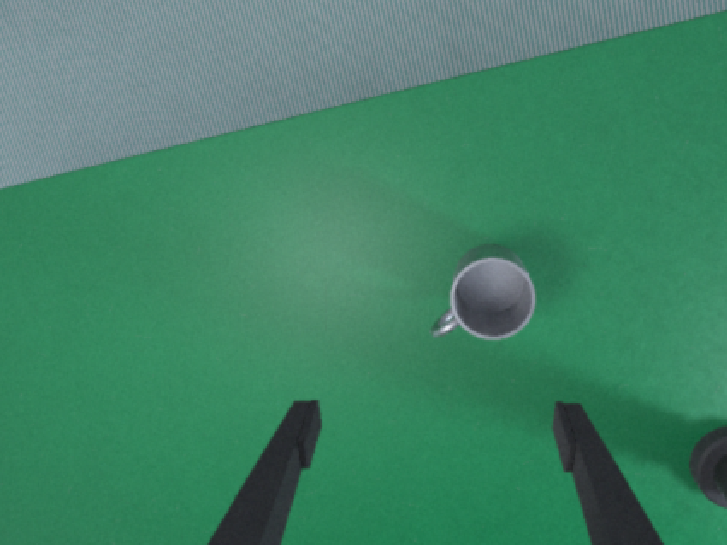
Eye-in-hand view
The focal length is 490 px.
Q: Quick one: depth of the mug at pixel (488, 294) (centimetres)? Tell me briefly.
A: In this image, the depth of the mug at pixel (488, 294) is roughly 51.1 centimetres.
Q: Quick one: depth of point (438, 58) (centimetres)? Tell me briefly.
A: In this image, the depth of point (438, 58) is roughly 127.8 centimetres.
Q: Quick one: depth of point (625, 282) (centimetres)? Tell me briefly.
A: In this image, the depth of point (625, 282) is roughly 47.9 centimetres.
